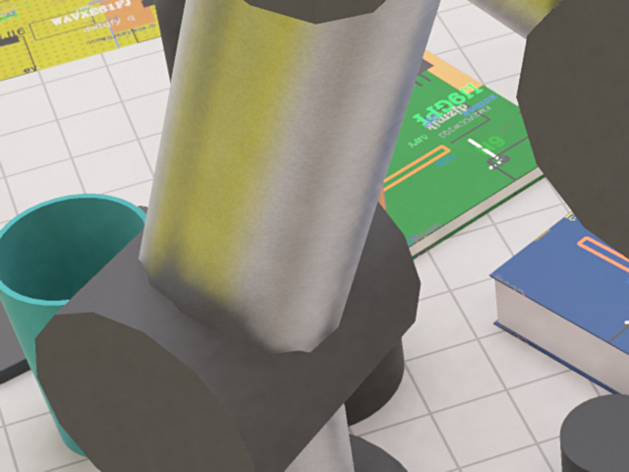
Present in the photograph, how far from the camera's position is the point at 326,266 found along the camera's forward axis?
78.2 centimetres

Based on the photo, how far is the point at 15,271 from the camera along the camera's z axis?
1.019 m

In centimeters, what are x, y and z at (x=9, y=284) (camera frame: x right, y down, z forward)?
(-14.3, 2.3, 101.3)

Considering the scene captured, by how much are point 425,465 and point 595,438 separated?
86 millimetres

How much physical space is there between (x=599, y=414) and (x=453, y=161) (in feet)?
0.737

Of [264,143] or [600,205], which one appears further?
[264,143]

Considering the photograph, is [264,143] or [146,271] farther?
[146,271]

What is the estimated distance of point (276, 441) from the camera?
818 millimetres

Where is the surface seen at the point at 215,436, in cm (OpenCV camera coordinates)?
(-3.7, 7.5, 81.2)

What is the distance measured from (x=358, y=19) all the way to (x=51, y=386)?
10.14 inches

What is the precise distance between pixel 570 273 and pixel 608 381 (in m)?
0.057

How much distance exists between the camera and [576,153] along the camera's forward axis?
63.2cm

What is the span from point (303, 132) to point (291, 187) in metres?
0.029

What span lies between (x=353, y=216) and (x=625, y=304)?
1.009 feet

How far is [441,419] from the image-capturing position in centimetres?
104.1

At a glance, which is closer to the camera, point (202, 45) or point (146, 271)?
point (202, 45)

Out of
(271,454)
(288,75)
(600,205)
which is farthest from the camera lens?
(271,454)

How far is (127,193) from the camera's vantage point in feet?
3.941

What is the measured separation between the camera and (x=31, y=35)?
2986 millimetres

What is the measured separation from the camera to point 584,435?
98.2 centimetres

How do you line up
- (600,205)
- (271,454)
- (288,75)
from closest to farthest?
(600,205) → (288,75) → (271,454)

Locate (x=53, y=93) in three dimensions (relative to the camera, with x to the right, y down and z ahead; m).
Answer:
(-0.155, -0.084, 1.281)

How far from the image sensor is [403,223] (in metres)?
1.137
